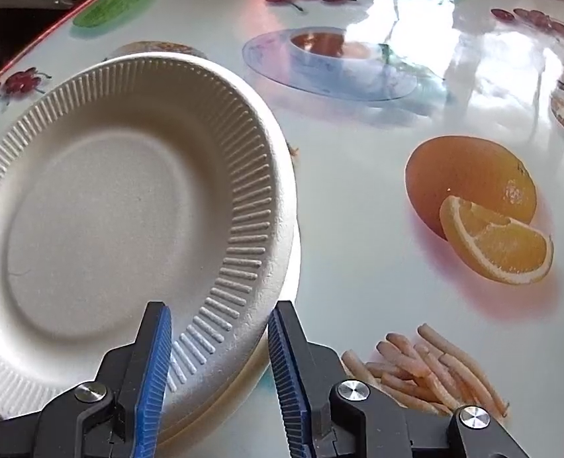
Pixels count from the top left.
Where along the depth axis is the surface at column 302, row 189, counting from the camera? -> Its depth is about 17.8 centimeters.
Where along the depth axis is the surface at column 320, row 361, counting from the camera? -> Its depth is about 9.2 centimeters.
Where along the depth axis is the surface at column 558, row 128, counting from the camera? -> Its depth is about 18.2 centimeters.
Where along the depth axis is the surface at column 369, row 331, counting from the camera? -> Its depth is about 14.2 centimeters.
